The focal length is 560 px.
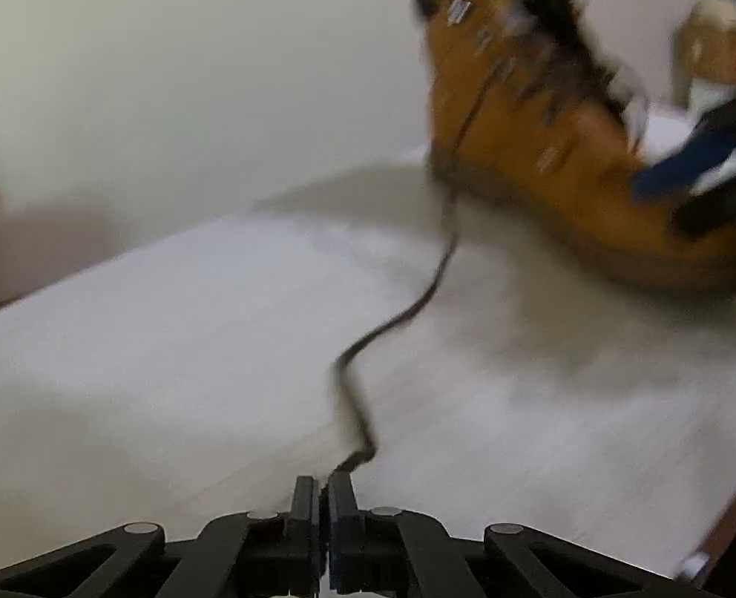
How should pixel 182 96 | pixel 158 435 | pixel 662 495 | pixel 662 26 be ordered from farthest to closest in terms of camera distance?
pixel 662 26
pixel 182 96
pixel 158 435
pixel 662 495

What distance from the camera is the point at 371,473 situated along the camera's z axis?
209 mm

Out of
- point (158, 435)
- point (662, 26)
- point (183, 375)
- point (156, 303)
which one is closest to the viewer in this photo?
point (158, 435)

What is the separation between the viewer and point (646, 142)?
0.521 m

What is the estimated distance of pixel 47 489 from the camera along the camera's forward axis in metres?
0.207

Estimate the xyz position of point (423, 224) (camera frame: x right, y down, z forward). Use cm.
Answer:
(3.9, -5.2, 38.2)

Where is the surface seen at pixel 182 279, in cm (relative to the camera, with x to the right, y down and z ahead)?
(-12.0, -1.4, 34.6)

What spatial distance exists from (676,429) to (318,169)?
163.5 centimetres

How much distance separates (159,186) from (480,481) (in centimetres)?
159.5

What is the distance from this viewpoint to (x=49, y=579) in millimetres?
64

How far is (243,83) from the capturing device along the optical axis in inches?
59.78

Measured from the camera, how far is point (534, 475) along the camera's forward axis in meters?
0.201

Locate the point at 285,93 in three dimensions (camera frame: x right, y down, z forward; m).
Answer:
(-0.238, -0.622, 1.580)

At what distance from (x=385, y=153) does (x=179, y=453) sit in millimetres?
1670

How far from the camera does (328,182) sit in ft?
1.510

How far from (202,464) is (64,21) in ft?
5.001

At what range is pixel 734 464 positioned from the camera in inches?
7.51

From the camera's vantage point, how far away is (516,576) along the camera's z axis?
0.243 ft

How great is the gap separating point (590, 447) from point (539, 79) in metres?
0.209

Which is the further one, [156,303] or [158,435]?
[156,303]

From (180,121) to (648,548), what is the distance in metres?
1.613

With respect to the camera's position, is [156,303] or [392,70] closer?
[156,303]

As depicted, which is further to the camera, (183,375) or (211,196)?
(211,196)
